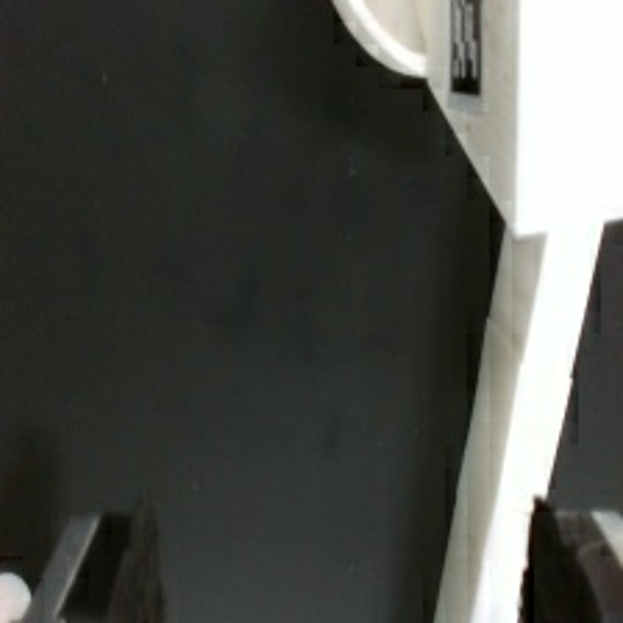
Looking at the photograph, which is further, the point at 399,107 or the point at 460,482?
the point at 460,482

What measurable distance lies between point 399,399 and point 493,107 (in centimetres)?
11.1

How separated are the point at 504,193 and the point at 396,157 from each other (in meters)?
0.087

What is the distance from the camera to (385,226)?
0.603 ft

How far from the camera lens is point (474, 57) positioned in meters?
0.108

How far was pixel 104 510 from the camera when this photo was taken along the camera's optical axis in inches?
7.89

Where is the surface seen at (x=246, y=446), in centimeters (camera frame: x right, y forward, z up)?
(-3.2, 19.8, -3.6)

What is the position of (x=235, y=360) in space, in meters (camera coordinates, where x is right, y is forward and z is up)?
(-0.035, 0.191, -0.013)

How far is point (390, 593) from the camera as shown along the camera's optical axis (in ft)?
0.712

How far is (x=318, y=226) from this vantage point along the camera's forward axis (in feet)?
0.598

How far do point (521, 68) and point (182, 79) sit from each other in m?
0.126

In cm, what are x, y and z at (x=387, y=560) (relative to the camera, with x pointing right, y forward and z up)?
(3.5, 21.4, -6.9)

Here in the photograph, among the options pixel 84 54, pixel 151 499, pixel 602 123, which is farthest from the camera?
pixel 151 499

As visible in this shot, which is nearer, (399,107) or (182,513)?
(399,107)

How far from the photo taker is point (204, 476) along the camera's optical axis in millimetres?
200

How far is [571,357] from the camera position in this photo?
16.8 centimetres

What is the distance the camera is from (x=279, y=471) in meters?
0.201

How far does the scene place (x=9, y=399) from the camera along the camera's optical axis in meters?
0.188

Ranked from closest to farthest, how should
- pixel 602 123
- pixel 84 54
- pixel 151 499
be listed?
1. pixel 602 123
2. pixel 84 54
3. pixel 151 499

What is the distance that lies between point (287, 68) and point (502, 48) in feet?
0.311

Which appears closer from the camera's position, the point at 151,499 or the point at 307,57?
the point at 307,57

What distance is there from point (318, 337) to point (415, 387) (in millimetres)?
46

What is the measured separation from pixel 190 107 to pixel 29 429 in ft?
0.353
